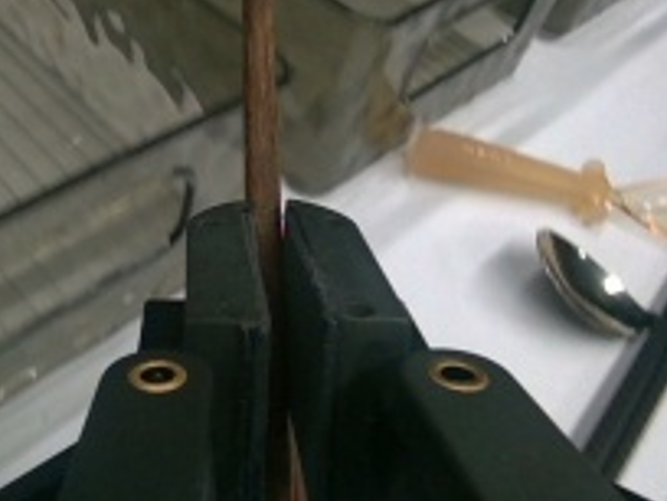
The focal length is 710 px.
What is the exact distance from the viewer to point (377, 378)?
79mm

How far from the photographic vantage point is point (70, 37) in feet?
0.818

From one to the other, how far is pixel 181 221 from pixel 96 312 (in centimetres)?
3.4

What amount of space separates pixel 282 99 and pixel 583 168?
0.423ft

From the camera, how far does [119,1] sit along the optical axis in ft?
0.723

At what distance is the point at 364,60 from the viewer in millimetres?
218

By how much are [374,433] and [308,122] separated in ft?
0.578

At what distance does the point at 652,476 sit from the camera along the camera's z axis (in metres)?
0.235

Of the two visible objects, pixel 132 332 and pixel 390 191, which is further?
pixel 390 191

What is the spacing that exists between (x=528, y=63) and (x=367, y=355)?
31.8 cm

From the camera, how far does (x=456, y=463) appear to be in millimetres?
63

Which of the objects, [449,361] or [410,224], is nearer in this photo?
[449,361]

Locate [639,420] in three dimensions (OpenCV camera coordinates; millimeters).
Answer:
(90, 51, 237)

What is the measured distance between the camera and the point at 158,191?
17.1cm

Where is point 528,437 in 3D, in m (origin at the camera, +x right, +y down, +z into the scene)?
(0.016, 0.016, 0.066)

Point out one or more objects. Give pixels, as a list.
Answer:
- thin chopstick [259, 34]

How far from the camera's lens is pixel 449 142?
284mm

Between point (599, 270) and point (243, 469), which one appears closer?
point (243, 469)
